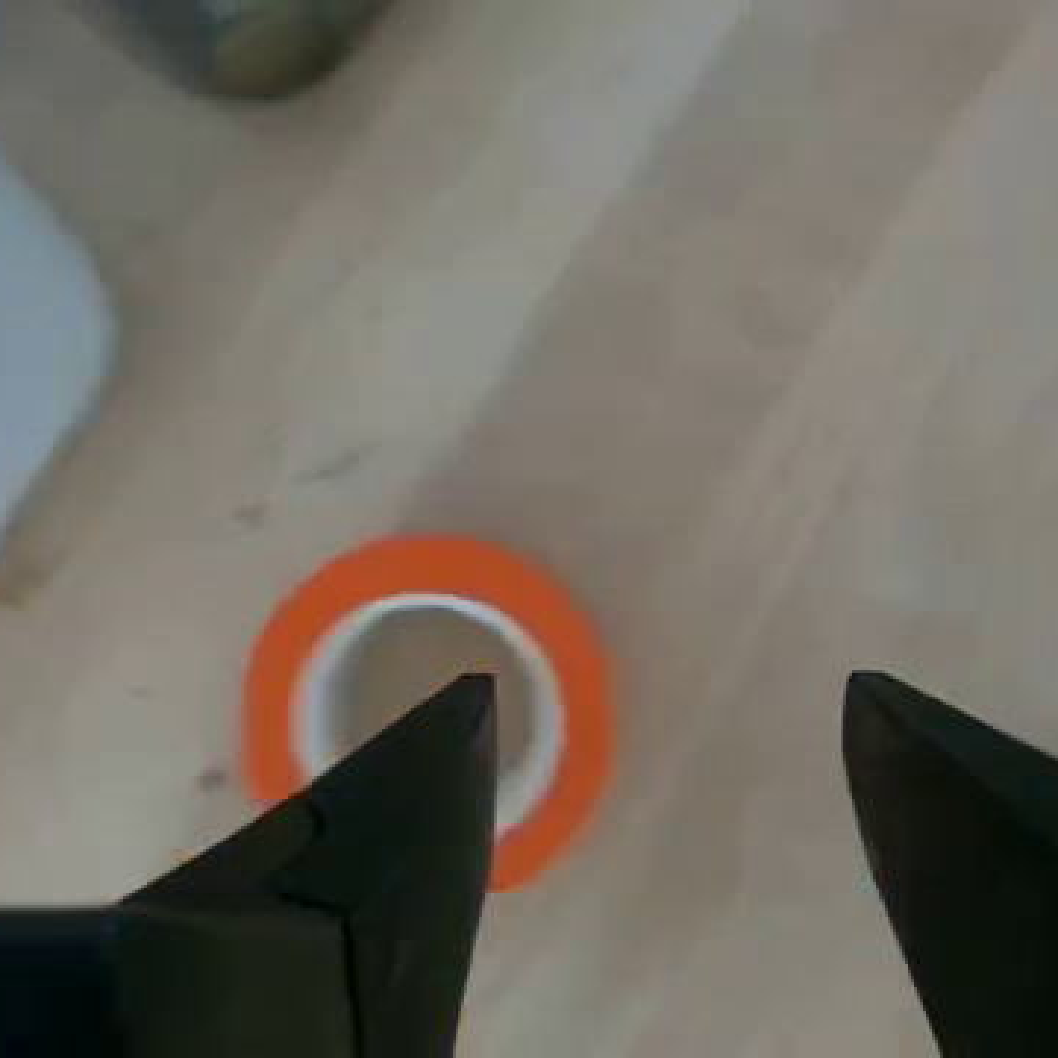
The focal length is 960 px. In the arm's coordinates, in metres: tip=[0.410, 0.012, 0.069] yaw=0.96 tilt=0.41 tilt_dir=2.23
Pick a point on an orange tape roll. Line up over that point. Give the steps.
Orange tape roll: pixel (404, 574)
Where the gripper would land: (600, 667)
Gap right in the image ≈ -0.033 m
Gap up in the image ≈ 0.015 m
Image right, in the arm's axes = (cos(yaw), sin(yaw)) = (cos(0.96), sin(0.96)) = (0.574, 0.819)
Image up, in the arm's axes = (-sin(yaw), cos(yaw)) = (-0.819, 0.574)
Move = gap right × image right + gap up × image up = -0.033 × (0.574, 0.819) + 0.015 × (-0.819, 0.574) = (-0.031, -0.018) m
Goal = tip + move = (0.410, 0.012) + (-0.031, -0.018) = (0.379, -0.006) m
Length of the move = √((-0.031)² + (-0.018)²) = 0.036 m
Lined up already (within 0.02 m)? 0.036 ≥ 0.02, so no
